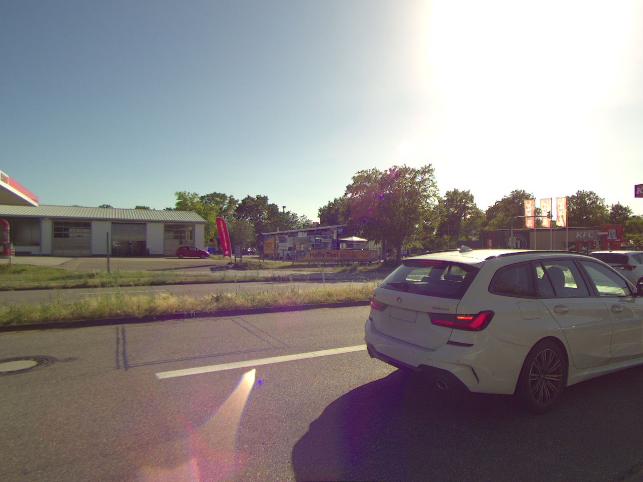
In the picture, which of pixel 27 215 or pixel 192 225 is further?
pixel 192 225

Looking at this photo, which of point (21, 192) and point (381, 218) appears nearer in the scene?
point (381, 218)

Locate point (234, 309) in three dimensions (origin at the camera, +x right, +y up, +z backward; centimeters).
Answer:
(-186, -142, -866)

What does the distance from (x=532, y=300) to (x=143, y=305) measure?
724 centimetres

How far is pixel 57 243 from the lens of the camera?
161 feet

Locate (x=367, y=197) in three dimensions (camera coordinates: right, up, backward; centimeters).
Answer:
(372, 334, -3163)

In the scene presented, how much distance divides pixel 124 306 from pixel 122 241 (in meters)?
49.7

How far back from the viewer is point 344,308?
8996 mm

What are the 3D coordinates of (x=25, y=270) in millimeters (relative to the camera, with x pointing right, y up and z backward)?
(-15409, -1485, -21666)

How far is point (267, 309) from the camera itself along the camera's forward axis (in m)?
8.89

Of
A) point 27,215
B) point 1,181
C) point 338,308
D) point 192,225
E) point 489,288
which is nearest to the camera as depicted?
point 489,288

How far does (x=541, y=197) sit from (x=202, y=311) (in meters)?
58.1

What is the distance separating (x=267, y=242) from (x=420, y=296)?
3280 cm

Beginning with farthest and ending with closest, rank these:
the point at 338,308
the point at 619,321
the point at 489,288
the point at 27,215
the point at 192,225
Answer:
the point at 192,225, the point at 27,215, the point at 338,308, the point at 619,321, the point at 489,288

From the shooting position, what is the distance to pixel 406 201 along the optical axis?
35440mm

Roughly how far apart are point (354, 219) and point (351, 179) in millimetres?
4130

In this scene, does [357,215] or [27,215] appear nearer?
[357,215]

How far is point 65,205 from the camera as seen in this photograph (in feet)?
182

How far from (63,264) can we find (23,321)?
2368 cm

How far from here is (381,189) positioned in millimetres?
32254

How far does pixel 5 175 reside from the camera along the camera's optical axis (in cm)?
2935

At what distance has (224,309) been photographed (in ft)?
28.0

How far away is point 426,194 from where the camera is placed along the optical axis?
31543 millimetres
